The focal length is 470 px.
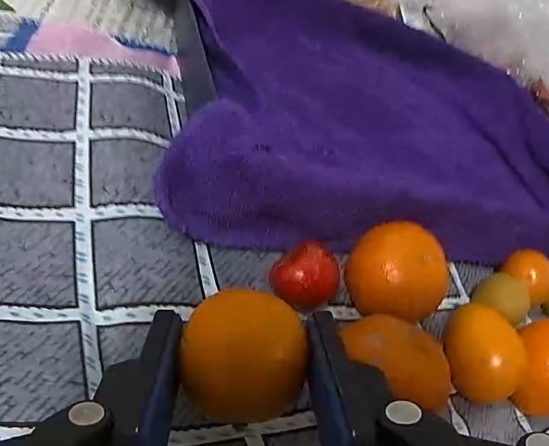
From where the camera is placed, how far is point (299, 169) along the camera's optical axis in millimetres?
155

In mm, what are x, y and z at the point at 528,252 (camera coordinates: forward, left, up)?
(216, -130, -16)

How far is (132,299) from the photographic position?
138mm

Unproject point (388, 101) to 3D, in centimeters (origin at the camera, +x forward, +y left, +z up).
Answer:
(30.7, -7.8, 8.2)

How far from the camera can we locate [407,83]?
0.347 meters

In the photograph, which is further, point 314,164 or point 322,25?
point 322,25

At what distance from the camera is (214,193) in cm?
15.4

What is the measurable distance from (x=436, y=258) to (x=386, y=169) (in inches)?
3.35

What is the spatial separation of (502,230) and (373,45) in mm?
200

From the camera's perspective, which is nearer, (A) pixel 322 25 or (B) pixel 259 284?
(B) pixel 259 284

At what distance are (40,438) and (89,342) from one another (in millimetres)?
61

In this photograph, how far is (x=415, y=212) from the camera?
184mm

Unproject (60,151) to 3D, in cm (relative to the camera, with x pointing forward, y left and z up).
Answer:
(16.4, 8.1, 2.7)

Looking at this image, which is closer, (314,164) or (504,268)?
(314,164)

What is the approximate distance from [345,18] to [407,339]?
27.1cm

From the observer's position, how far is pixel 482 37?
0.426 m

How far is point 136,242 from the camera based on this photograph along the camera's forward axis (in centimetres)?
15.3

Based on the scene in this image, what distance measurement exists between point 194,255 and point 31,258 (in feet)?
0.183

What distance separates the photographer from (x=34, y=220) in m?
0.141

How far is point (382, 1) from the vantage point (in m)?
0.396

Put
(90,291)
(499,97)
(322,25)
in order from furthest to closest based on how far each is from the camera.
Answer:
(499,97) → (322,25) → (90,291)

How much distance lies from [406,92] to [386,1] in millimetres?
125

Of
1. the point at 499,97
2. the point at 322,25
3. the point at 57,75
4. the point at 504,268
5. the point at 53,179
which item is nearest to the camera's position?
the point at 53,179
